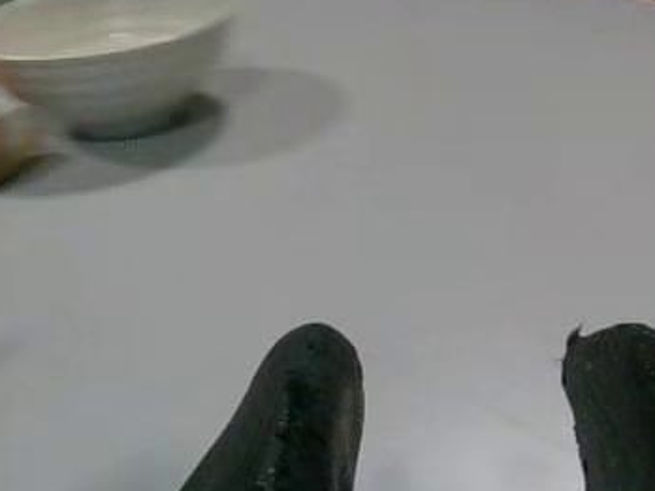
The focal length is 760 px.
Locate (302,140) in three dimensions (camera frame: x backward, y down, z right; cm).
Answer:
(-44.8, -6.0, -1.4)

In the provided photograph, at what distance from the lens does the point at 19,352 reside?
30.6cm

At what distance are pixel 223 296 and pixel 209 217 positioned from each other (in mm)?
72

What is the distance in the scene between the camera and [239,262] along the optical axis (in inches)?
13.52

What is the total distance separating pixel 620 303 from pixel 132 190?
0.26 metres

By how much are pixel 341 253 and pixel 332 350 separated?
0.25m

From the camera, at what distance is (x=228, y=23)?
45.9 cm

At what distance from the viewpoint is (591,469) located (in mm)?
81

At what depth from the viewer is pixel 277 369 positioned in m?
0.08

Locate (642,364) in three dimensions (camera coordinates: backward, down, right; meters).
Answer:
(-0.077, 0.013, 0.033)

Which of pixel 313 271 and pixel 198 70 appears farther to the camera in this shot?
pixel 198 70

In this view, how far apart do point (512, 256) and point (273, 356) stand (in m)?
0.25

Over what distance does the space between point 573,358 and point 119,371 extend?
0.22 meters

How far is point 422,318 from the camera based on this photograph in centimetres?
29.2

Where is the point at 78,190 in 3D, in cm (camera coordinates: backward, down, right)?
(-42.3, -2.8, -13.1)

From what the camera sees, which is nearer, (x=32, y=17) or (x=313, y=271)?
(x=313, y=271)

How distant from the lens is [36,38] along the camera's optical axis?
19.92 inches

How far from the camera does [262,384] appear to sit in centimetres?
8.2

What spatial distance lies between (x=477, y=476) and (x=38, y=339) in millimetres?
184

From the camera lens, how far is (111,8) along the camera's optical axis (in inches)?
20.86
